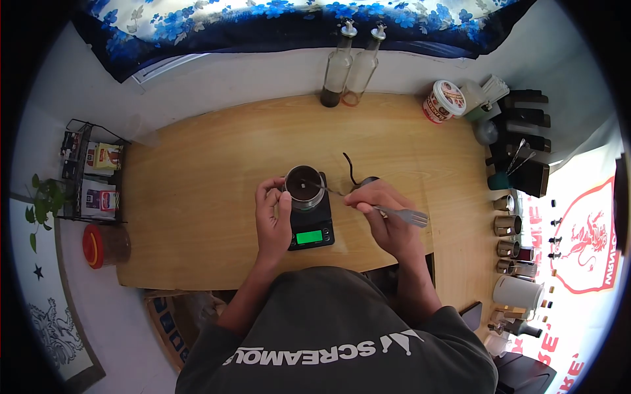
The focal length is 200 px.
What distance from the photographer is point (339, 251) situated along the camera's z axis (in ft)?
1.707

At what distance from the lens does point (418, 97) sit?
0.598 metres

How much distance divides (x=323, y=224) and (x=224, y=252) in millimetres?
282

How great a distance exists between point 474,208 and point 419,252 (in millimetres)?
520

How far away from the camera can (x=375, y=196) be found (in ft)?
0.734

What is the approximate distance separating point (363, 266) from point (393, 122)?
17.94 inches

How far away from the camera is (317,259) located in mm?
507

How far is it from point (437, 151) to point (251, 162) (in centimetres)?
59.9

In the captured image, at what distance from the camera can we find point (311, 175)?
0.353 m

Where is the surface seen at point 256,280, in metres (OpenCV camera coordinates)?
(-0.117, 0.139, 0.339)

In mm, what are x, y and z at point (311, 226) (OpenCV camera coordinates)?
(-24, 56, 524)

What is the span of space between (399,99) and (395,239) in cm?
56.7

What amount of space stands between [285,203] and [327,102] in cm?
38.4

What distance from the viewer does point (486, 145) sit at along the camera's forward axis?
2.004 feet

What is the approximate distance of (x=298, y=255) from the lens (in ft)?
1.642

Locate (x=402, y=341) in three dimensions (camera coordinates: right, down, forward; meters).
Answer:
(0.098, 0.164, 0.187)

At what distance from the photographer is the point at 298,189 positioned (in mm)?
366

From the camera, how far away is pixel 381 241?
26.2cm
